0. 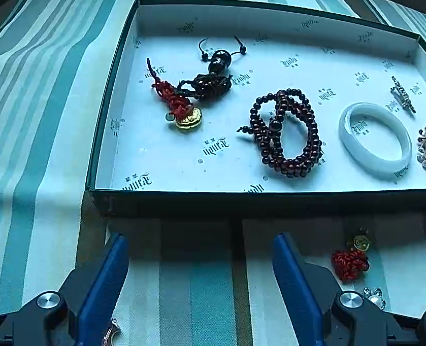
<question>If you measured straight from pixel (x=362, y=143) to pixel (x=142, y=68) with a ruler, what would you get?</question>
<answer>Around 19.5 cm</answer>
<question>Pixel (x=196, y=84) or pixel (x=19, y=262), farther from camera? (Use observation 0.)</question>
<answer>Pixel (x=196, y=84)</answer>
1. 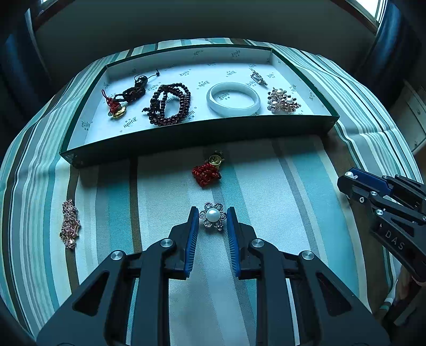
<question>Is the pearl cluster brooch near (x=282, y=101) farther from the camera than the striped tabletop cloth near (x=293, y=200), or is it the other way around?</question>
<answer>The pearl cluster brooch</answer>
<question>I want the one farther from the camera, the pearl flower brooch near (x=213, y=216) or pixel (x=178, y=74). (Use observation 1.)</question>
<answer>Pixel (x=178, y=74)</answer>
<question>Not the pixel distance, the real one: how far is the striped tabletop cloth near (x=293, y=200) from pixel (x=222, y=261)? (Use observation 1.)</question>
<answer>Around 8.5 cm</answer>
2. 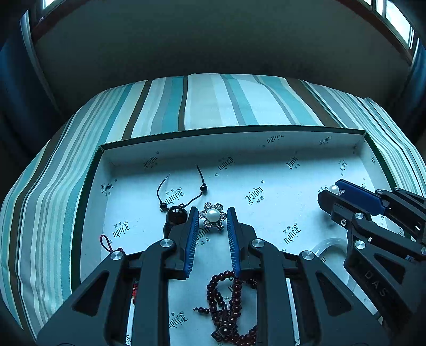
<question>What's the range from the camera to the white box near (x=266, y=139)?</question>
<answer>Around 15.2 cm</answer>
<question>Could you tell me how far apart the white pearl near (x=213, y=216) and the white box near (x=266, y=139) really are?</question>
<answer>Around 8.9 cm</answer>
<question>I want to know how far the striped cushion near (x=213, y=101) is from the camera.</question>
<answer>Around 22.7 cm</answer>
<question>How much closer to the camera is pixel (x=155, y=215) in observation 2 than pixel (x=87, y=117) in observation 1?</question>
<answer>3.6 cm</answer>
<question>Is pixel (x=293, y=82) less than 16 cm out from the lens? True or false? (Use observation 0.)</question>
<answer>False</answer>
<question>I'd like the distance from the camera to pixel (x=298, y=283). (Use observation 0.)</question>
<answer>Around 8.9 cm</answer>
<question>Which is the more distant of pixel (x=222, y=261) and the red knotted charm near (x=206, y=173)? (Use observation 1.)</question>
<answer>The red knotted charm near (x=206, y=173)</answer>
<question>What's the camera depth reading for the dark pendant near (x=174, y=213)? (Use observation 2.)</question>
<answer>Around 12.1 cm</answer>
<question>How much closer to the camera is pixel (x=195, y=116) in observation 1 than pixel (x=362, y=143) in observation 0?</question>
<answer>4.9 cm</answer>
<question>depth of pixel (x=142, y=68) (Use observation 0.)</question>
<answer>Around 25.4 cm</answer>
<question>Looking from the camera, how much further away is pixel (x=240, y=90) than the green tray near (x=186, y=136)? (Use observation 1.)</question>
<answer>Around 6.5 cm</answer>
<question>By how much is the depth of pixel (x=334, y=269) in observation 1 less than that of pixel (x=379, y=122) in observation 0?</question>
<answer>14.0 cm</answer>
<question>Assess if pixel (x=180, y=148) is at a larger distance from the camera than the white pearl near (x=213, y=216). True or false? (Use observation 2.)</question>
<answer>True</answer>
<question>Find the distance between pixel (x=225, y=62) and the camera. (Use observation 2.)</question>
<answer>Around 46.7 cm</answer>
